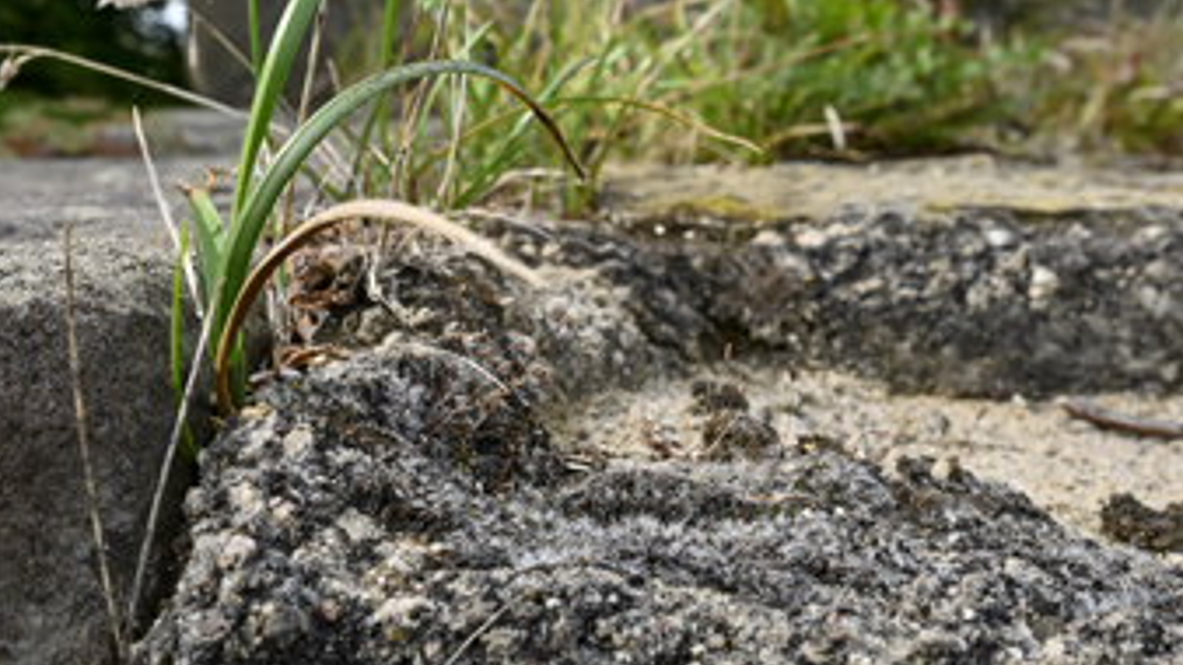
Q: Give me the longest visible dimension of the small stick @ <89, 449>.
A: 13.0 cm.
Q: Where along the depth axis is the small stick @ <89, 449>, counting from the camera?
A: 55.3 cm.
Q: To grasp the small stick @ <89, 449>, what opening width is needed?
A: 0.2 cm.
